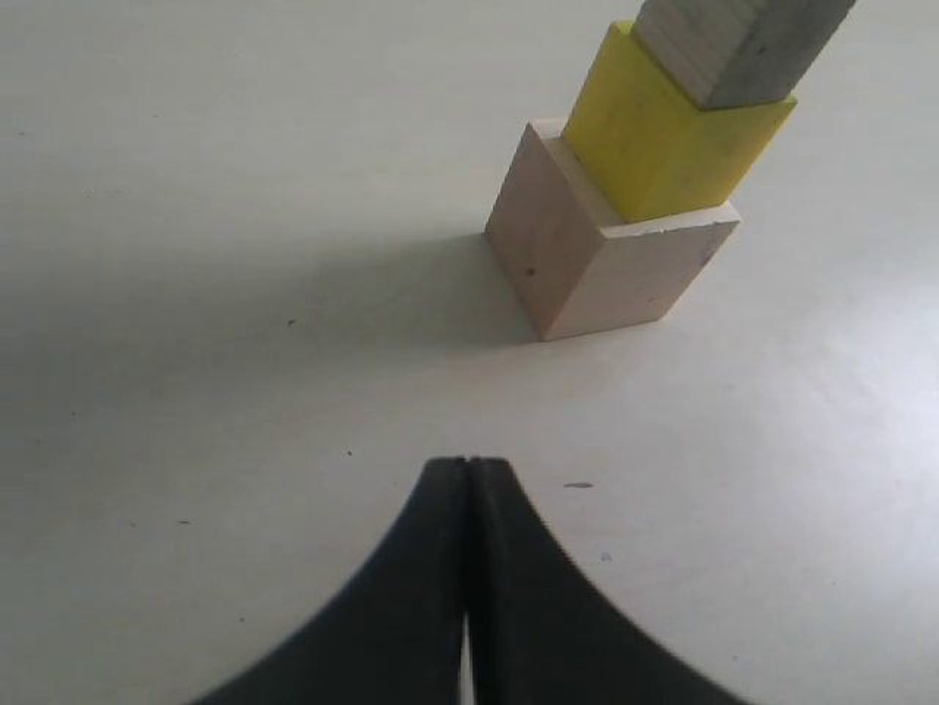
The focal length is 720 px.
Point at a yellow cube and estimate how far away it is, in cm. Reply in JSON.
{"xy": [663, 157], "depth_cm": 29.2}
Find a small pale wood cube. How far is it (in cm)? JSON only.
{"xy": [589, 272], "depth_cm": 32.7}
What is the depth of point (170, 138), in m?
0.383
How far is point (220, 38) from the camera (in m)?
0.444
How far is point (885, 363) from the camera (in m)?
0.430
